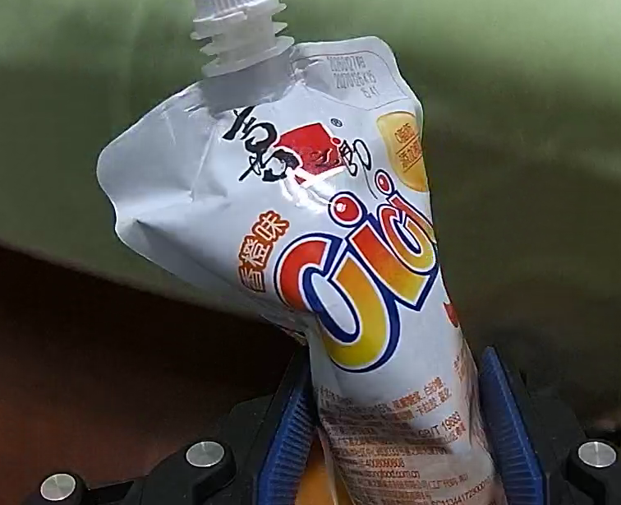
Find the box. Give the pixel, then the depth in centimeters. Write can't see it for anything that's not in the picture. can't see it
How far does the spot at (x=477, y=412) lie from the point of view of this shot in centimeters? Use a full sentence. The spot at (x=477, y=412) lies at roughly 10.0 cm from the camera.
Give a pixel on a white drink pouch, and its distance along the optical axis in centimeters. Write can't see it for anything that's not in the picture. (x=319, y=215), 9.1 cm
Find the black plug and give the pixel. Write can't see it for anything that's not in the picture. can't see it
Which lies at the greater depth: the spot at (x=592, y=185) or the spot at (x=159, y=480)? Use a full sentence. Between the spot at (x=159, y=480) and the spot at (x=592, y=185), the one that lies farther from the camera is the spot at (x=592, y=185).
